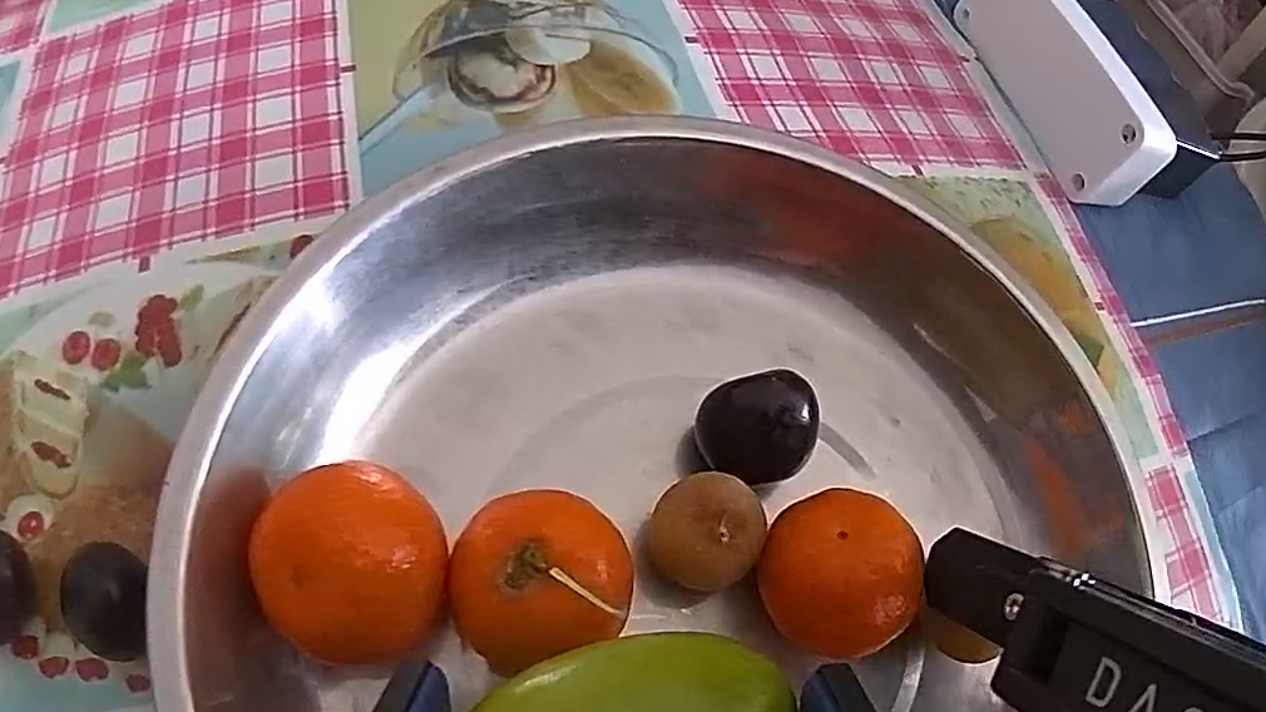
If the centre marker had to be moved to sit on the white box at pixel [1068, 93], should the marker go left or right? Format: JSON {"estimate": "right"}
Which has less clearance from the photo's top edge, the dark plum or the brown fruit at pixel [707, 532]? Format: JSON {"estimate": "the dark plum"}
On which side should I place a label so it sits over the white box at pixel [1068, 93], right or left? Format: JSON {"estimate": "right"}
